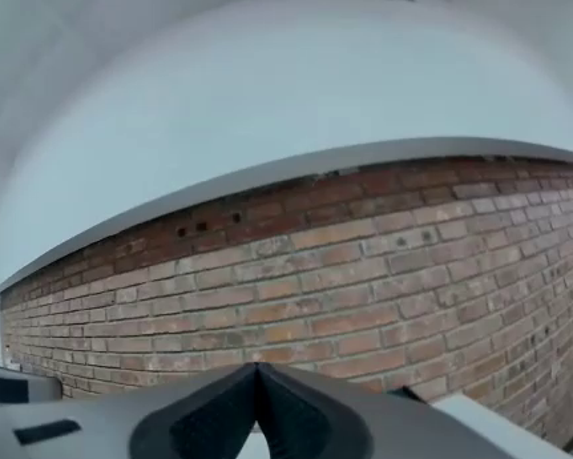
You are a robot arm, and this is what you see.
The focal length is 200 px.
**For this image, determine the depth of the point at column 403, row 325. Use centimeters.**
Roughly 45.5 cm.

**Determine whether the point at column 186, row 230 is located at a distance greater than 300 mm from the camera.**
Yes.

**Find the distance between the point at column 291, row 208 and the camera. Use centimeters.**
Roughly 59.2 cm.

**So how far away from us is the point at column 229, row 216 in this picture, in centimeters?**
Roughly 60.3 cm.

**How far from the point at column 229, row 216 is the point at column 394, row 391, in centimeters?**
Roughly 67.5 cm.

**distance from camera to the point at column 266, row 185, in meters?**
Roughly 0.626 m.

